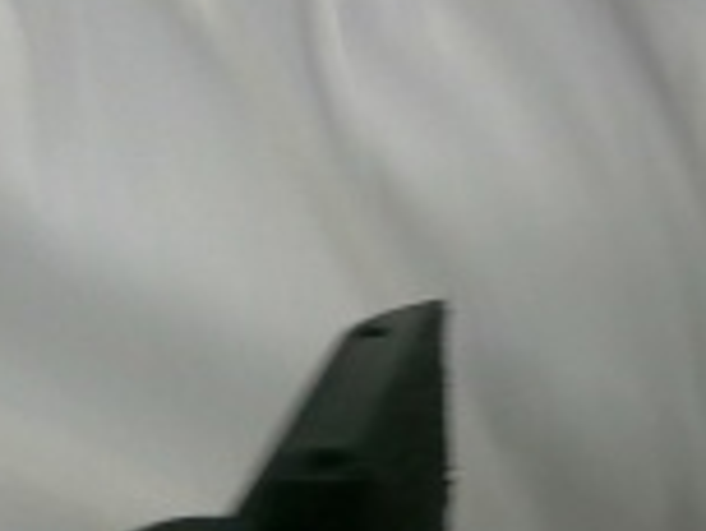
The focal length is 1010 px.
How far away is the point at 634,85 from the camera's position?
0.182 meters

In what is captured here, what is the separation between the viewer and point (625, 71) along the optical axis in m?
0.184

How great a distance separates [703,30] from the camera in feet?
0.611

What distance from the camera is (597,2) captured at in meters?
0.195

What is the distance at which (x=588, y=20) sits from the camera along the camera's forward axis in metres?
0.193
